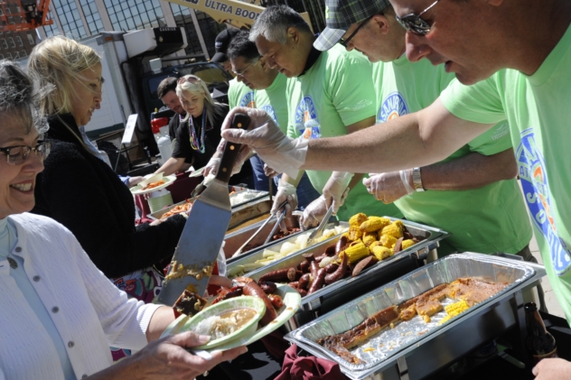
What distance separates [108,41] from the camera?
44.8ft

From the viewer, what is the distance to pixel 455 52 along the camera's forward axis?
49.5 inches

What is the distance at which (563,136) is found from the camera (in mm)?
1096

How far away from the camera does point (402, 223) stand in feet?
8.99

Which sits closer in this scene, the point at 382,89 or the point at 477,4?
the point at 477,4

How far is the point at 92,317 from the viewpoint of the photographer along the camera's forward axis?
186cm

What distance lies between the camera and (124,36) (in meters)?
14.2

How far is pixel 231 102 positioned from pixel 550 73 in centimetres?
454

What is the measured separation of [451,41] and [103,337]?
1.44m

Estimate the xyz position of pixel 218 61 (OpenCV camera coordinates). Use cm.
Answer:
(-64, -123, 526)

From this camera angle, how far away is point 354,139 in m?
2.20

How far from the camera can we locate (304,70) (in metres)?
3.46

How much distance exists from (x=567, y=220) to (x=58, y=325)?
1427 millimetres

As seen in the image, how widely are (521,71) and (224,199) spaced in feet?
4.65

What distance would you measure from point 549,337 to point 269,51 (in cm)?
231

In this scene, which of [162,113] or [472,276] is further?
[162,113]

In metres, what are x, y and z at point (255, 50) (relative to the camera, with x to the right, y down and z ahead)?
(-0.23, -1.07, 4.18)

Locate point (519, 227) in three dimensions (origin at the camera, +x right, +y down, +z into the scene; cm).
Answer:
(107, 17, 250)

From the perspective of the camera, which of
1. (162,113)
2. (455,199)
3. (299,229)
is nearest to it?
(455,199)

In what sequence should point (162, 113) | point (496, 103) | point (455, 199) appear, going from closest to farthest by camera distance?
point (496, 103), point (455, 199), point (162, 113)

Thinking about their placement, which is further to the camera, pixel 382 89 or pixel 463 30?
pixel 382 89

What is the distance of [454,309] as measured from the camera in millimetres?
2087

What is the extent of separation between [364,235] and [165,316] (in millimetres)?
1122
